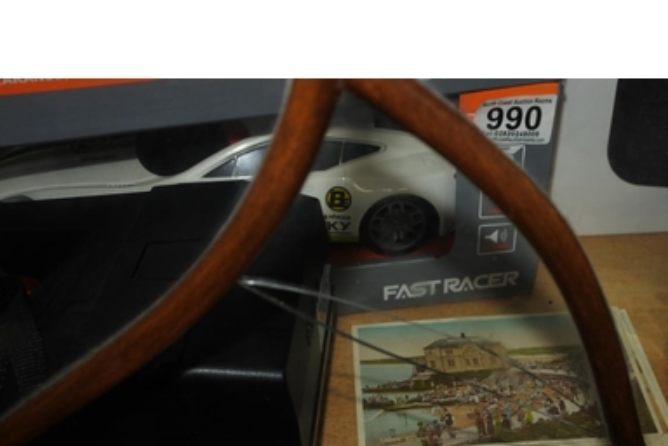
1. What depth does the camera see the beach scene postcard at? (in millimetres) Just the number.
534
